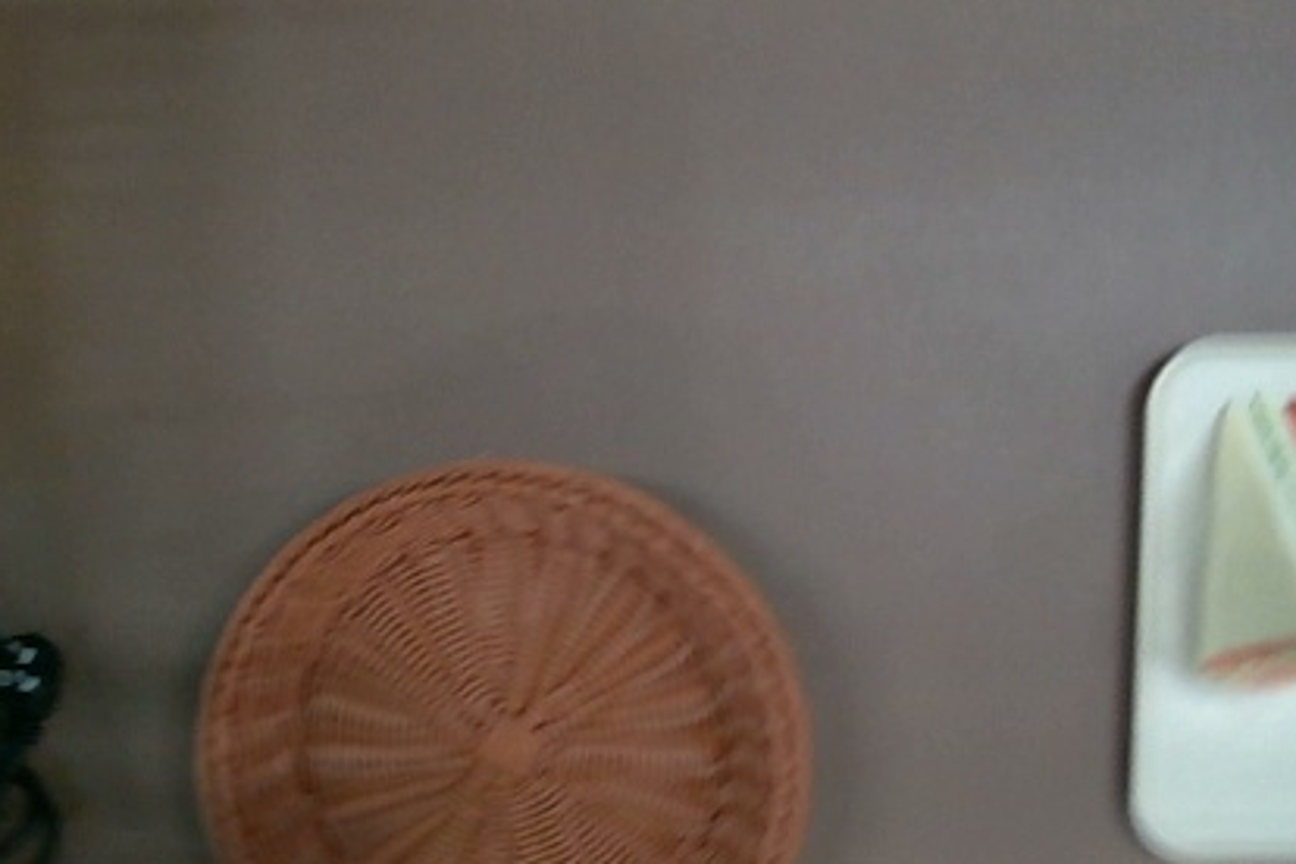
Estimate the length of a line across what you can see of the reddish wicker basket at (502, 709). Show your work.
Physical size: about 29.1 cm
Edges: (201, 759), (806, 759)
Size in the image = 806 - 201 = 605 px
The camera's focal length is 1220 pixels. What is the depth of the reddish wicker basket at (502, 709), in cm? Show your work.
Depth = focal length * physical size / size in the image = 1220 * 29.1 / 605 = 58.7 cm
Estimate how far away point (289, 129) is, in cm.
60.5
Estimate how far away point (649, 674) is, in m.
0.621
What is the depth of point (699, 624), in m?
0.603
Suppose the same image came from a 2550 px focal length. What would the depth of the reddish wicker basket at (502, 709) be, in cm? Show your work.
Depth = focal length * physical size / size in the image = 2550 * 29.1 / 605 = 122.7 cm
